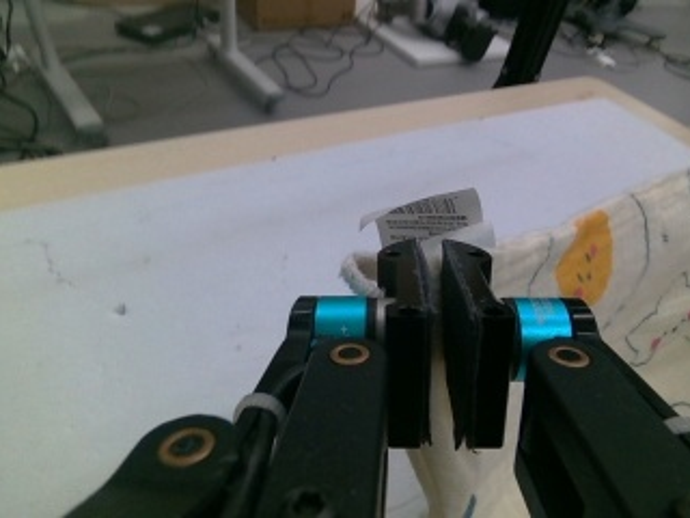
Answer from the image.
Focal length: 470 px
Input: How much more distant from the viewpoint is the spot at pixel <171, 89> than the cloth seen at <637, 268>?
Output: 147.9 centimeters
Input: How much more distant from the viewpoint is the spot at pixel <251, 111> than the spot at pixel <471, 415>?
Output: 156.8 centimeters
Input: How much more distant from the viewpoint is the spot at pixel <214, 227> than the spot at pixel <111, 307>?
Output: 4.7 centimeters
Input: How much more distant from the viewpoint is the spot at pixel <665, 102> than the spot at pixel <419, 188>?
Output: 197.1 centimeters
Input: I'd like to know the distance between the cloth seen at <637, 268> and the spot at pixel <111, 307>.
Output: 24.0 centimeters
